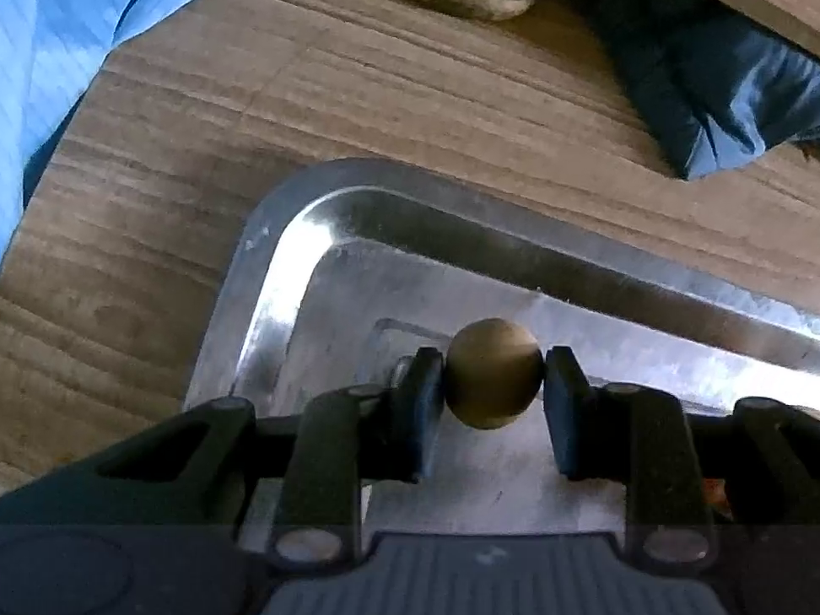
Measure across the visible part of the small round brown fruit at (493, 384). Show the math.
True span: about 2.5 cm
Opposite edges: (493, 318), (493, 428)
Apparent span = 428 - 318 = 110 px
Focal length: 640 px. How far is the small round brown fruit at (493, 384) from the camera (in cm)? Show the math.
Distance = focal length * true span / apparent span = 640 * 2.5 / 110 = 14.5 cm
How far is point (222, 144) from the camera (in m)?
0.18
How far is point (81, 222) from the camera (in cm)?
15.7
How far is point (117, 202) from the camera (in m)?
0.16
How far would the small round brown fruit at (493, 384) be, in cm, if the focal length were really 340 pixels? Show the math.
Distance = focal length * true span / apparent span = 340 * 2.5 / 110 = 7.7 cm
